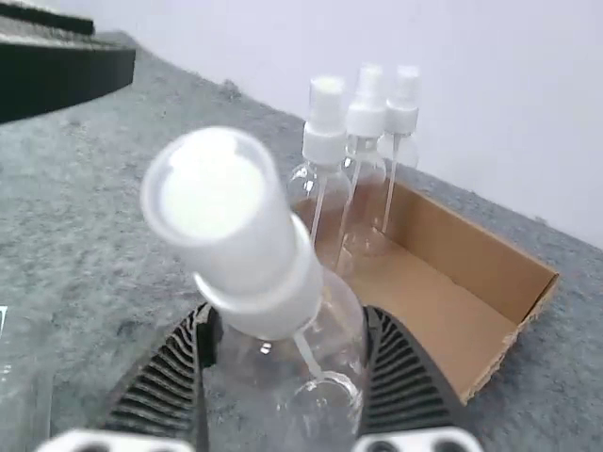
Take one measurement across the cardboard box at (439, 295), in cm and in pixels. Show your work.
Actual size: about 12.2 cm
Edges: (373, 257), (516, 339)
Size in pixels = sqrt((516 - 373)^2 + (339 - 257)^2) = 165 px
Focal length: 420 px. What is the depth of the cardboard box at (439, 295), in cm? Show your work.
Depth = focal length * actual size / size in pixels = 420 * 12.2 / 165 = 31.1 cm
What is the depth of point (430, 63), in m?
0.420
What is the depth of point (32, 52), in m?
0.134
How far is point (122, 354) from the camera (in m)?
0.235
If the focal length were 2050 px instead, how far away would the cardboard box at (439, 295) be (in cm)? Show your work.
Depth = focal length * actual size / size in pixels = 2050 * 12.2 / 165 = 151.6 cm
